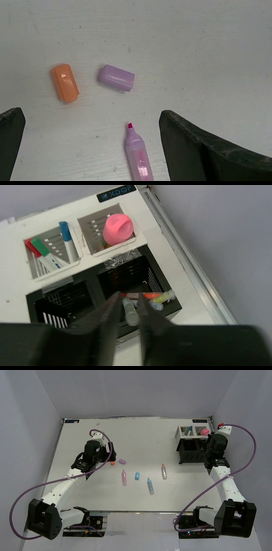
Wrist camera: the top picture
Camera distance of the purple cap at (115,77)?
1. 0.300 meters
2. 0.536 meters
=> 1
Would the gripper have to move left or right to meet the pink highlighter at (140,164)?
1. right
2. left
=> 1
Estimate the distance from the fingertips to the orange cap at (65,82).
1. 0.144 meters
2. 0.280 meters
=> 1
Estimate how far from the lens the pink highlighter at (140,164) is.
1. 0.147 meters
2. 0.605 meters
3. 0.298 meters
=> 3
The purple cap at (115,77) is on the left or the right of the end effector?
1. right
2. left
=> 1
